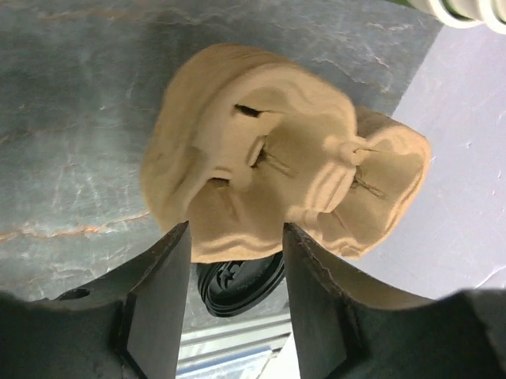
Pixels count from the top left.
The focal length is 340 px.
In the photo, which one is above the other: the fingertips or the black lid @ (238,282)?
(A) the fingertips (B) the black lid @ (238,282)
(A) the fingertips
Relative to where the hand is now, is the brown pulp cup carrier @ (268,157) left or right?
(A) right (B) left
(A) right
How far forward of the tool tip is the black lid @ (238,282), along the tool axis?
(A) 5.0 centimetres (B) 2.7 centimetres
(A) 5.0 centimetres
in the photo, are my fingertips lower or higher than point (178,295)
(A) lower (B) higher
(B) higher
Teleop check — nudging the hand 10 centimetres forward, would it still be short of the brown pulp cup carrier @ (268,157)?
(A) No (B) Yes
(A) No
